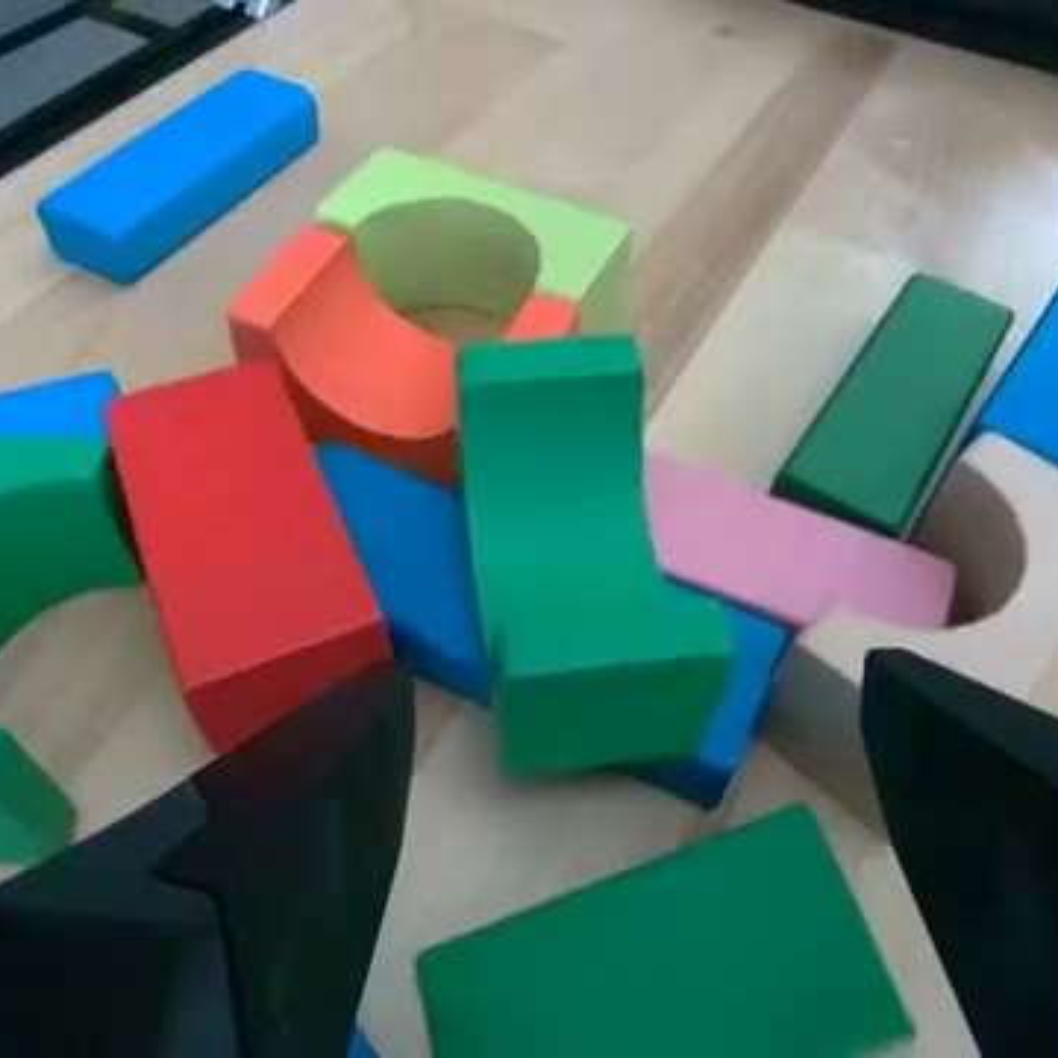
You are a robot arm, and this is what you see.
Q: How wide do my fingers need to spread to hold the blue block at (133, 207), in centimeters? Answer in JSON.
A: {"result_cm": 2.9}
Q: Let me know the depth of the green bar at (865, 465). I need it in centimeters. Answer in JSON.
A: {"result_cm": 17.5}
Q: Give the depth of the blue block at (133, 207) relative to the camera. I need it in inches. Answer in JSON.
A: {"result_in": 8.6}
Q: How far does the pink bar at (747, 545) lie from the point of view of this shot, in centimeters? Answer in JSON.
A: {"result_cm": 16.5}
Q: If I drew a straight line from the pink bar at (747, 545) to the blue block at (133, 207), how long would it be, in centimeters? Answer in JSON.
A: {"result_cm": 15.9}
